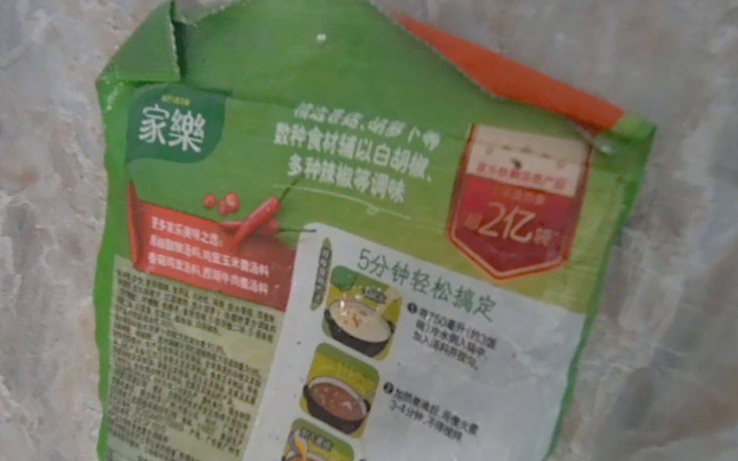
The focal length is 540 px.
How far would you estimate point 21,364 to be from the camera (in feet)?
0.550

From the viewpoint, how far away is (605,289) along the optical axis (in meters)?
0.103

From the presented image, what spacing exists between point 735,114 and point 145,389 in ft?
0.464

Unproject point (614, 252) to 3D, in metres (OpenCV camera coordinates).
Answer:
(0.047, 0.004, 0.102)

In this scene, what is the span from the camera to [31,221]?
0.161 meters

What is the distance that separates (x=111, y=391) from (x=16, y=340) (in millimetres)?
47

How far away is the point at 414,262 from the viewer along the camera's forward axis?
10.8cm

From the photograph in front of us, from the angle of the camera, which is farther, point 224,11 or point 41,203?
point 41,203

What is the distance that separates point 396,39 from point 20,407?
0.156 m

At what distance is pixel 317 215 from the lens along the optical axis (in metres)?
0.116

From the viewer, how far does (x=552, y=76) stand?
0.104 meters

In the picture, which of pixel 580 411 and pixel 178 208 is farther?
pixel 178 208

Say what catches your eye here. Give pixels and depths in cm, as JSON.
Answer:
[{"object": "green snack packet", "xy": [333, 339], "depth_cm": 11.6}]

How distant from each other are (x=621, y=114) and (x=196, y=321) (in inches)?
3.99

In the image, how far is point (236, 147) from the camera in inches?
4.84

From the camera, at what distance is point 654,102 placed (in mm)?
97

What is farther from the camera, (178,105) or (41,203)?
(41,203)

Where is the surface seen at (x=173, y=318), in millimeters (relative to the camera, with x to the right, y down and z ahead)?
(-48, 21, 133)
